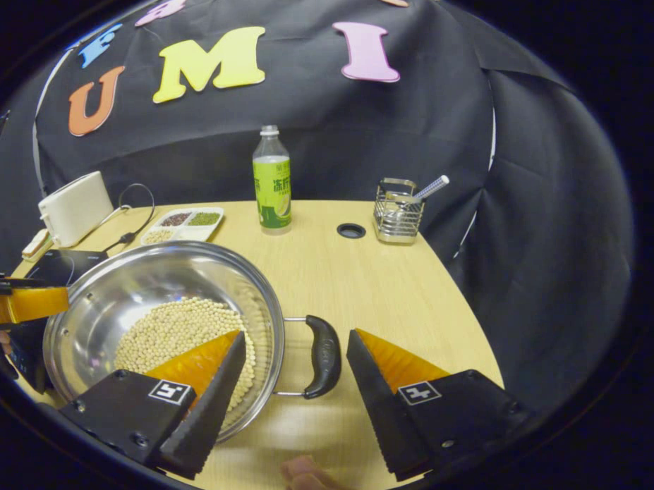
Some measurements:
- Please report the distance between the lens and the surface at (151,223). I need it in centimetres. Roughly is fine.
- About 43 cm.
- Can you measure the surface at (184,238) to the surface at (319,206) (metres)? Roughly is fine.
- Somewhere around 0.32 m.
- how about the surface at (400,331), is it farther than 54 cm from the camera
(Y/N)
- N
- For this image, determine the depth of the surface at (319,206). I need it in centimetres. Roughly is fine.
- Estimated at 54 cm.
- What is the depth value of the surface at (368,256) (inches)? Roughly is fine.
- It's about 15 in away.
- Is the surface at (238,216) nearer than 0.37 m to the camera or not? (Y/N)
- N
